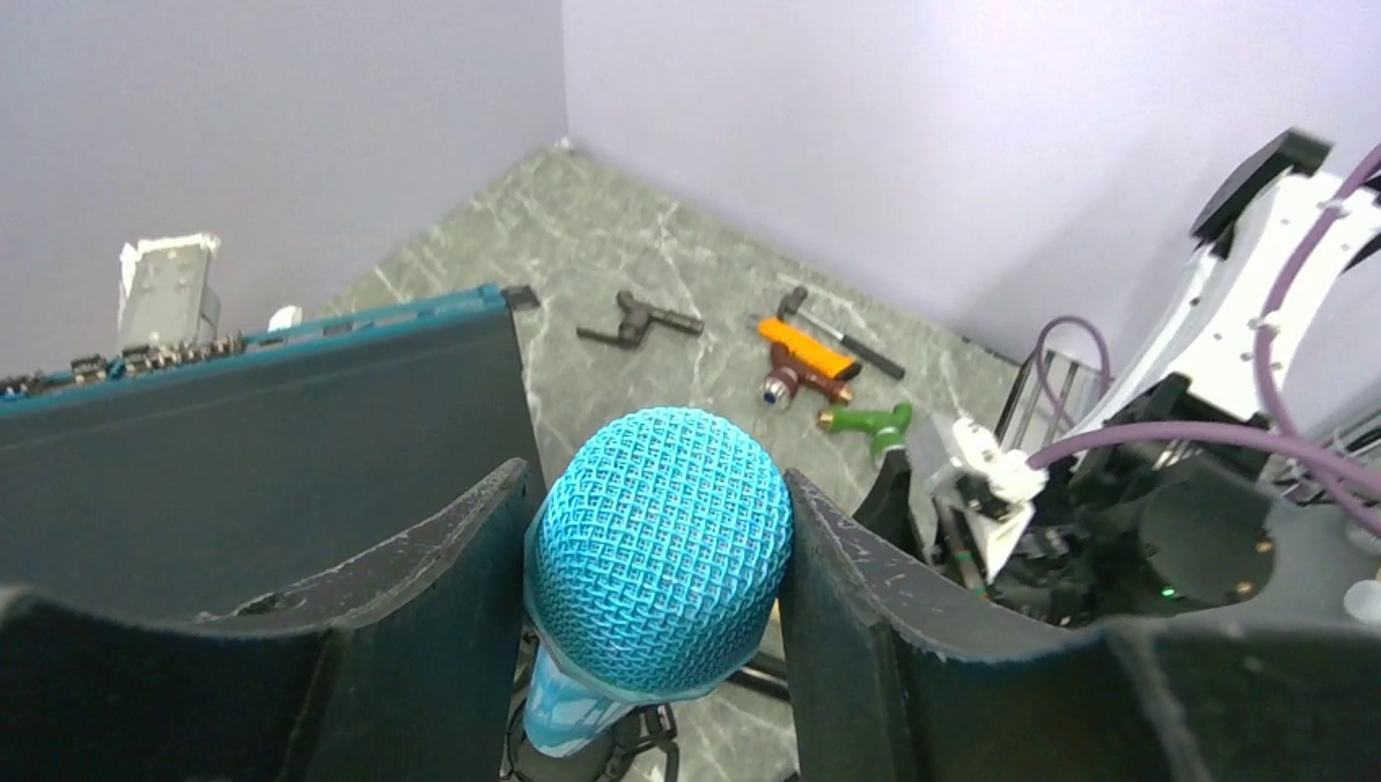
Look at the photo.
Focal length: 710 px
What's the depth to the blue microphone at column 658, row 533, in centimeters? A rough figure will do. That's 11 cm.
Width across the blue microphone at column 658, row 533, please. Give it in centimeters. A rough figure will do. 4 cm
